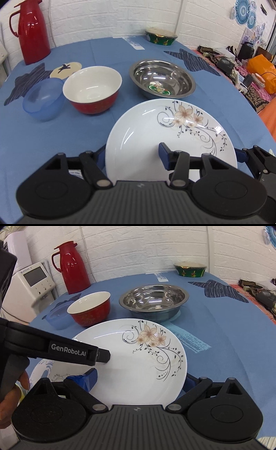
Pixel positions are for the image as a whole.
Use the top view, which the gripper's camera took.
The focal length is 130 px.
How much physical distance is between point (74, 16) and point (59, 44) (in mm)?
155

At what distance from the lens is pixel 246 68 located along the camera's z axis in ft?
2.768

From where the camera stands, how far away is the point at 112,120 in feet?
0.753

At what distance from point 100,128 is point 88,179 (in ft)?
0.517

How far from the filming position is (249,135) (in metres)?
0.248

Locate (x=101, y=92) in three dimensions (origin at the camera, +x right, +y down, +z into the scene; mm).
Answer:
(-86, -46, 254)

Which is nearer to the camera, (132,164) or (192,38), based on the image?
(132,164)

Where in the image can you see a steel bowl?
(162, 77)

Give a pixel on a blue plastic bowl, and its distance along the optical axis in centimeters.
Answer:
(43, 99), 23.5 centimeters

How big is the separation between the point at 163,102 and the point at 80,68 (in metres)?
0.280

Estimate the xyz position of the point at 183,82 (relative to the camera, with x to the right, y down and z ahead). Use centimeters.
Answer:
(9.6, -7.4, 28.3)

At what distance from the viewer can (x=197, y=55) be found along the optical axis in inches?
20.28

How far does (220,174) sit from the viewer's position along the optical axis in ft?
0.198

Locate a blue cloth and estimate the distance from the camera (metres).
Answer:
(51, 138), 0.186 metres

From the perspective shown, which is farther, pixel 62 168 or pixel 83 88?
pixel 83 88

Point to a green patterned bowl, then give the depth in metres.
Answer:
(161, 37), 0.485 metres

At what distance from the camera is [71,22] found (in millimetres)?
403

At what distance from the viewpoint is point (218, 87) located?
0.356 m

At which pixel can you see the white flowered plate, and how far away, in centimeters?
[146,131], 17.5 centimeters

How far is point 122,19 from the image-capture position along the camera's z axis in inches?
19.51

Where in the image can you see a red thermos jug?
(32, 32)

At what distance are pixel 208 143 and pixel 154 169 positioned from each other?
0.305 feet

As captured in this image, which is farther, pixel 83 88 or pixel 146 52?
pixel 146 52
